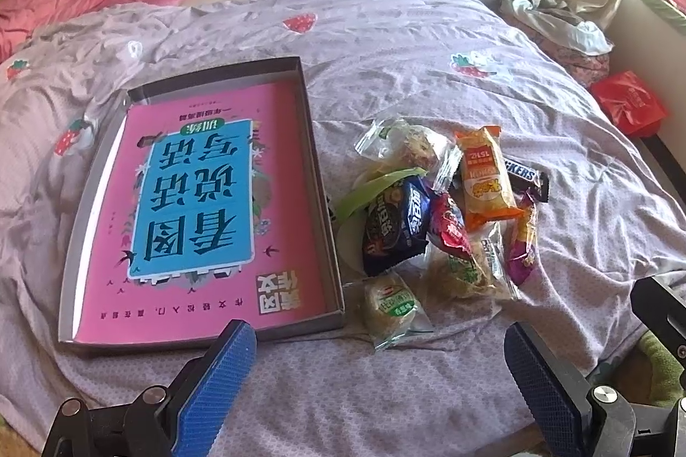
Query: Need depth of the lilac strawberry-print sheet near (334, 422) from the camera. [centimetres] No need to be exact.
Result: About 20 centimetres
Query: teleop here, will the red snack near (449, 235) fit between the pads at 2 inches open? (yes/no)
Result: Yes
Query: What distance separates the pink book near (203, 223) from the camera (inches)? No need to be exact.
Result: About 10 inches
